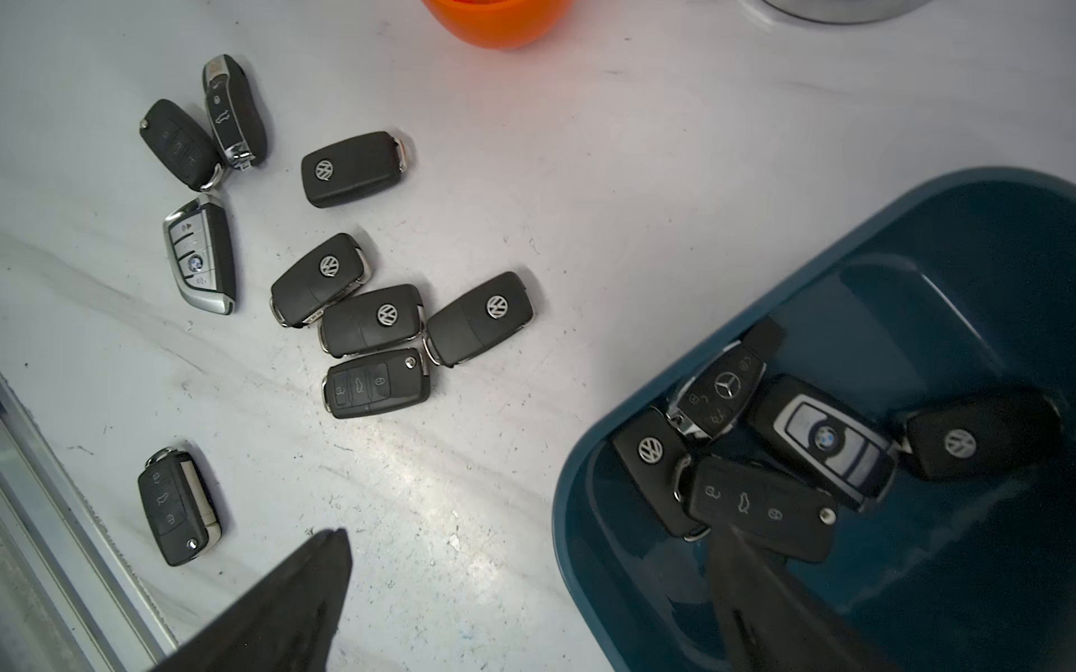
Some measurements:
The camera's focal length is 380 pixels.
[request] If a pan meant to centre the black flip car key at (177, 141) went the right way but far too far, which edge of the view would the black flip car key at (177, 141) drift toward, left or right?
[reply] Right.
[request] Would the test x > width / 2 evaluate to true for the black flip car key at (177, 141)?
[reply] No.
